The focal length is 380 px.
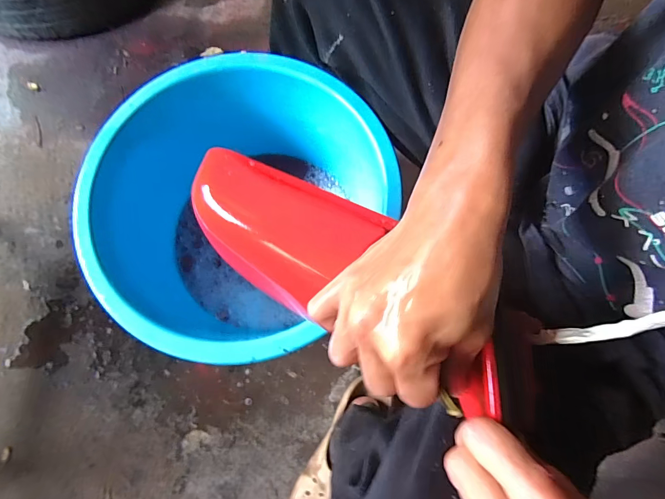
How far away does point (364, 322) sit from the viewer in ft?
0.58

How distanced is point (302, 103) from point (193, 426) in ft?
1.84

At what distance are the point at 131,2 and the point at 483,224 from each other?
0.97 m

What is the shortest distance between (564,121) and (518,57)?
17.7 centimetres

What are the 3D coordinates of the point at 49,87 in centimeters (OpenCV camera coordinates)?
(-61.9, -35.4, 81.8)

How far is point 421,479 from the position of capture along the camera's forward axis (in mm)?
236

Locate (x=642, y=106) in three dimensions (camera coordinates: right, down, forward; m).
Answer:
(0.199, -0.092, 0.242)

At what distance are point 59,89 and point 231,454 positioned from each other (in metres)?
0.84

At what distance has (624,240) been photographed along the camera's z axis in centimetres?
26.9

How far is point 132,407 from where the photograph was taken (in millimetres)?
658

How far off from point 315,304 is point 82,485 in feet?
2.26

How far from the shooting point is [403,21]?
315 millimetres

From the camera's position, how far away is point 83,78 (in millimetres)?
825

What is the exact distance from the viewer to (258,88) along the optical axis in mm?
462

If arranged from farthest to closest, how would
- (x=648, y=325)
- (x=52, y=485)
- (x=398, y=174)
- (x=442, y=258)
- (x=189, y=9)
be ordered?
(x=189, y=9) → (x=52, y=485) → (x=398, y=174) → (x=648, y=325) → (x=442, y=258)

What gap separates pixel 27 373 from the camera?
0.68m

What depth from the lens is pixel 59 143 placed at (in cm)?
77.4

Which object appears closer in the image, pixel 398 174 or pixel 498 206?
pixel 498 206

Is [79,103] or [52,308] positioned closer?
[52,308]

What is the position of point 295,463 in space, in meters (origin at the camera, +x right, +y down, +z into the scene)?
(-0.062, 0.360, 0.633)

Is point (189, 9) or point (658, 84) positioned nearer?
point (658, 84)

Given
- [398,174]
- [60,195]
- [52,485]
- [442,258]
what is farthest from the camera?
[60,195]

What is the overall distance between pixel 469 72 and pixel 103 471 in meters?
0.79
